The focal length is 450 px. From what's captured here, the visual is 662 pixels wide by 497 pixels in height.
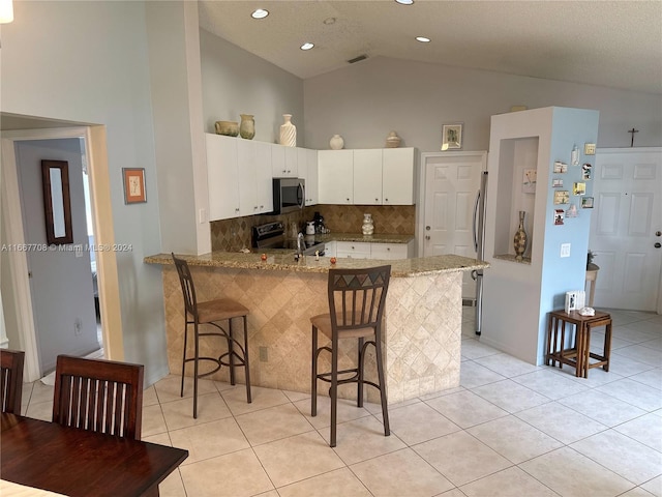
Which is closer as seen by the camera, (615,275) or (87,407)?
(87,407)

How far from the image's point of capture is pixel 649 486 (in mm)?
2449

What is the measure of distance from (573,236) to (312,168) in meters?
3.23

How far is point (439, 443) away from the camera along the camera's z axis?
2.86m

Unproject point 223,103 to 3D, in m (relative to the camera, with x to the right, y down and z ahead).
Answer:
(-1.09, -1.48, 4.52)

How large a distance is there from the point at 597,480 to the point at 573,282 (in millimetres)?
2103

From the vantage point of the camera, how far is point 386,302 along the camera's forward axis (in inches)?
128

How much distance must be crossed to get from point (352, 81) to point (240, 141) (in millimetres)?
2622

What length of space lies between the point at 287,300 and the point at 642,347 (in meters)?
3.67

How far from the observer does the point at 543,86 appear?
5.39 meters

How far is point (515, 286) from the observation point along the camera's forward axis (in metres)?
4.24

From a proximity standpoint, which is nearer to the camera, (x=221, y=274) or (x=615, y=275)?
(x=221, y=274)

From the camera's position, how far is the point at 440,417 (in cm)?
318

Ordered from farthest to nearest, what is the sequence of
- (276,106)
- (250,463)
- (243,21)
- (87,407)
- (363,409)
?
(276,106), (243,21), (363,409), (250,463), (87,407)

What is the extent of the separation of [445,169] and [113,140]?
13.5ft

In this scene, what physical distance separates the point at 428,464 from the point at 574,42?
139 inches

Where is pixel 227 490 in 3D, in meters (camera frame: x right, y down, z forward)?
(-0.57, 1.32, 2.43)

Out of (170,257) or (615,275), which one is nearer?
(170,257)

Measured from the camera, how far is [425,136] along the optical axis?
5.93m

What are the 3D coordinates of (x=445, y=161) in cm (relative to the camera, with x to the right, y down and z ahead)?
(152, -116, 591)

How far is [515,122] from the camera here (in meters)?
4.11

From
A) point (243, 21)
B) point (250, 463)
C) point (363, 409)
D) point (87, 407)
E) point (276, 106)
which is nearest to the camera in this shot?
point (87, 407)

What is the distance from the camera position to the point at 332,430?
9.25 feet
